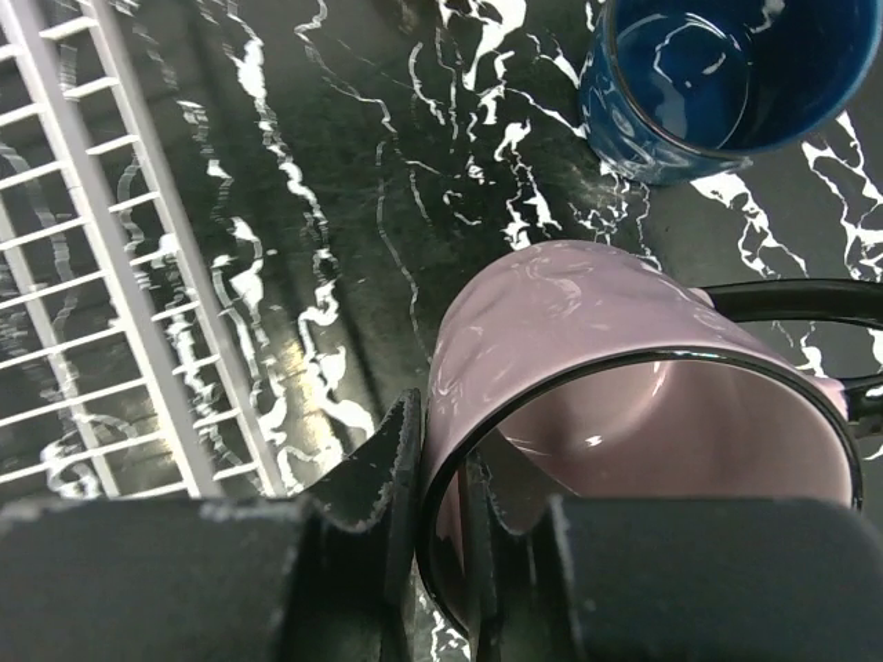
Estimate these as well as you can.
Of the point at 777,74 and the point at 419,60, the point at 419,60 is lower.
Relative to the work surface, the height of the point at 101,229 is 105 mm.
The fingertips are 135 mm off the work surface.
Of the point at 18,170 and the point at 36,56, the point at 36,56 is higher.
